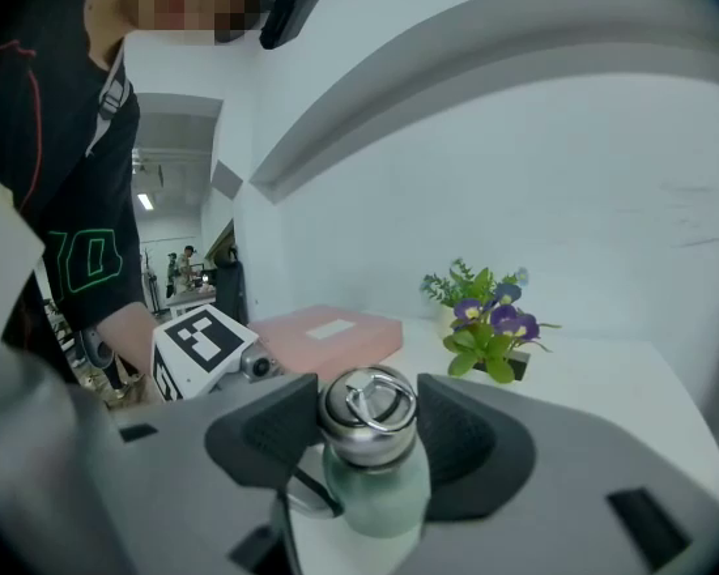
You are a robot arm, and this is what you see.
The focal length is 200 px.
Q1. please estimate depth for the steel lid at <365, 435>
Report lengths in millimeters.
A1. It's 92 mm away.

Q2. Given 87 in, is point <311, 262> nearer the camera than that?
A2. yes

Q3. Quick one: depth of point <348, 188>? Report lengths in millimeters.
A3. The depth is 658 mm.

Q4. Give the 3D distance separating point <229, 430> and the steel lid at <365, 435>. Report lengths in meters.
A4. Around 0.069 m.

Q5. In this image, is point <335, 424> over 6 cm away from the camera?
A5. yes

